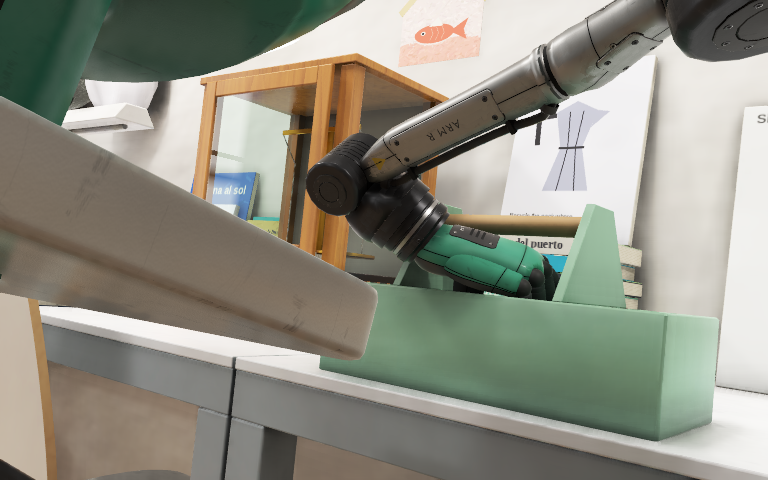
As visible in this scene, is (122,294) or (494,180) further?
(494,180)

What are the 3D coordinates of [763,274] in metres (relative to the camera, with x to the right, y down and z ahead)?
(0.457, 0.042, 0.849)

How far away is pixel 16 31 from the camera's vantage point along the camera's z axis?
15.4 cm

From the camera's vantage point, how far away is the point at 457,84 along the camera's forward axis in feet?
3.955

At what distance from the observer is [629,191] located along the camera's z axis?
0.955m

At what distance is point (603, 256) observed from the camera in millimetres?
576

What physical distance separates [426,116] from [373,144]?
0.080 metres

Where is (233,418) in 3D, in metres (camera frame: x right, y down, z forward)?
(-0.146, 0.173, 0.684)

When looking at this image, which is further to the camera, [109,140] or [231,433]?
[109,140]

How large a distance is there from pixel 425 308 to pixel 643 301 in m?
0.505

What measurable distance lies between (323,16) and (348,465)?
114.0 centimetres

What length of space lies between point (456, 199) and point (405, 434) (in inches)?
26.38

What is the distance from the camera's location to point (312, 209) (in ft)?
3.060

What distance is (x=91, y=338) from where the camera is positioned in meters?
0.853

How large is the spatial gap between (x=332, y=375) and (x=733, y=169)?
0.621 metres

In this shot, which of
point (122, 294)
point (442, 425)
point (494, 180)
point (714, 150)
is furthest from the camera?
point (494, 180)

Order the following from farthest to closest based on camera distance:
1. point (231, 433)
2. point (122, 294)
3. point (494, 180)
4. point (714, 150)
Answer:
point (494, 180)
point (714, 150)
point (231, 433)
point (122, 294)

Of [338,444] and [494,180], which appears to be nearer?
[338,444]

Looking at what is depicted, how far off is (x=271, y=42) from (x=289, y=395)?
1.521 ft

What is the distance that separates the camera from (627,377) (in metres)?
0.479

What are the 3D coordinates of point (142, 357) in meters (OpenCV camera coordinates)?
(-0.269, 0.131, 0.785)

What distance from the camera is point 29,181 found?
0.281 feet

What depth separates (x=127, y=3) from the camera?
212 mm
